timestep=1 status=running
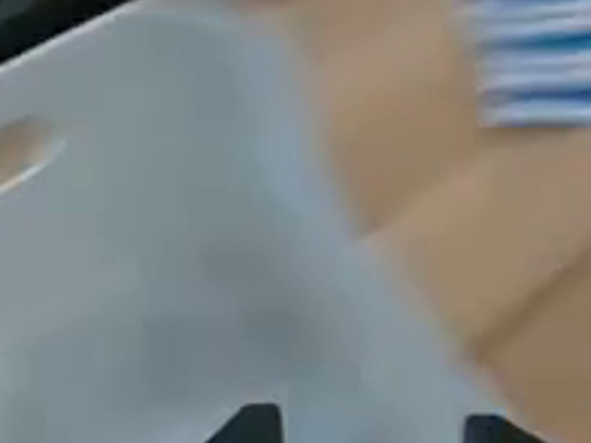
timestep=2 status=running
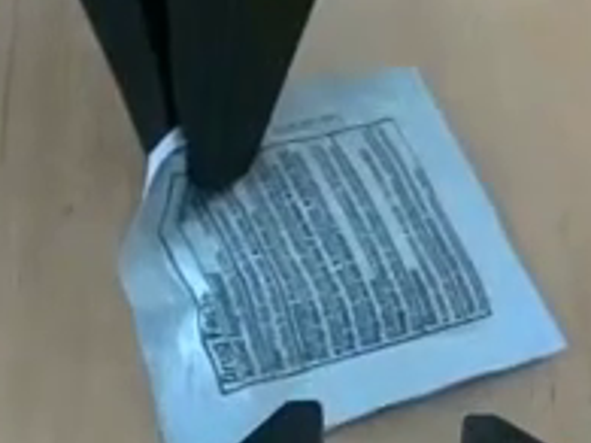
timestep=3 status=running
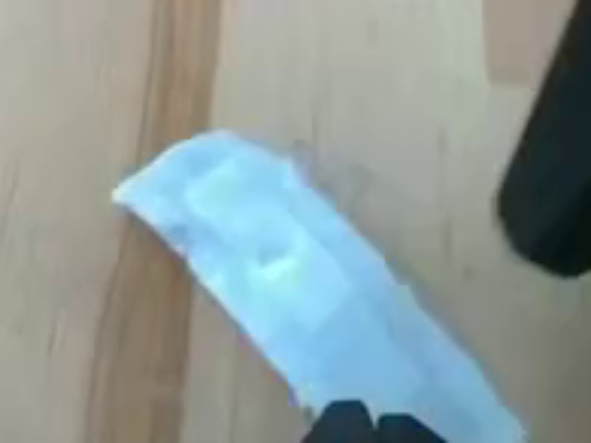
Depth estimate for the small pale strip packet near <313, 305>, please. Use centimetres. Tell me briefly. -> About 12.9 cm from the camera.
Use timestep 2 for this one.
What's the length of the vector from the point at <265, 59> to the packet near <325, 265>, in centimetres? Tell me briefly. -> About 3.0 cm, straight-line.
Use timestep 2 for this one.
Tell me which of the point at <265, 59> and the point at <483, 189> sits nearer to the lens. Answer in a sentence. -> The point at <265, 59> is in front.
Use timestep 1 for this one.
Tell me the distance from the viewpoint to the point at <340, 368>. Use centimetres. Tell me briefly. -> Estimated at 22.8 cm.
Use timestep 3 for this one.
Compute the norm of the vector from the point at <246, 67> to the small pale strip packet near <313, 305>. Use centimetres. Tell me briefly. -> Close to 4.0 cm.
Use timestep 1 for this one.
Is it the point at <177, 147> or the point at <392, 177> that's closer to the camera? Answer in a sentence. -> The point at <177, 147> is the nearer one.
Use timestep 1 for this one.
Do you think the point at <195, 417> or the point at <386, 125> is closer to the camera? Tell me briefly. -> The point at <195, 417>.
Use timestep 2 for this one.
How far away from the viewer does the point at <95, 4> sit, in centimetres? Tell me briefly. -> Depth: 12.5 cm.
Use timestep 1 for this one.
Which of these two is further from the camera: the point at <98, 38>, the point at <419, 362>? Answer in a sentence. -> I'd go with the point at <419, 362>.
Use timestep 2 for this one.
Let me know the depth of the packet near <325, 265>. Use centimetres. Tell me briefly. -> Depth: 13.6 cm.
